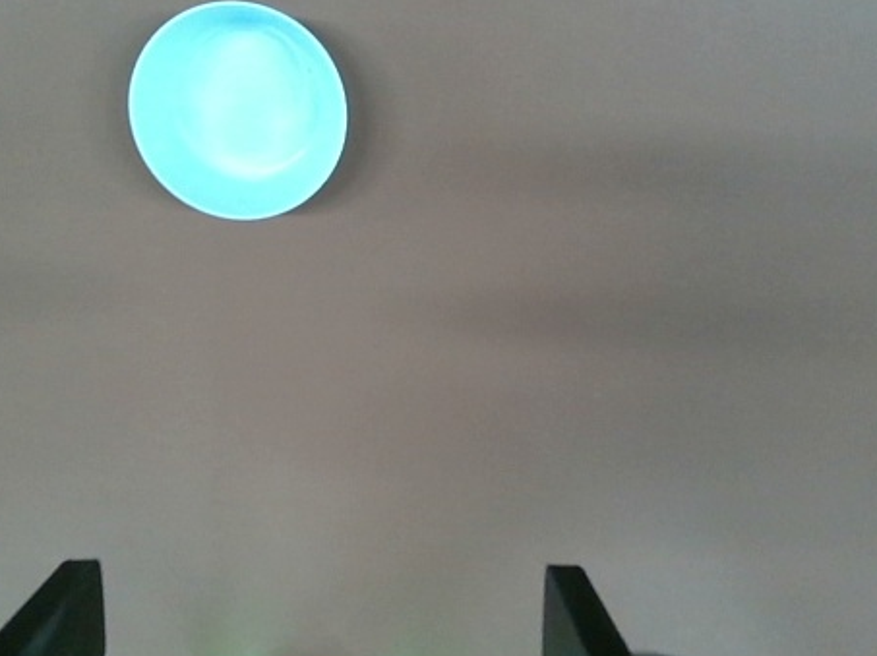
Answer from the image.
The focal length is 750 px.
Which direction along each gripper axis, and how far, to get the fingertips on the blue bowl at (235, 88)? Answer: Left 74 millimeters, up 158 millimeters, forward 308 millimeters.
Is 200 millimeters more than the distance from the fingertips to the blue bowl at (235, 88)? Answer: Nope.
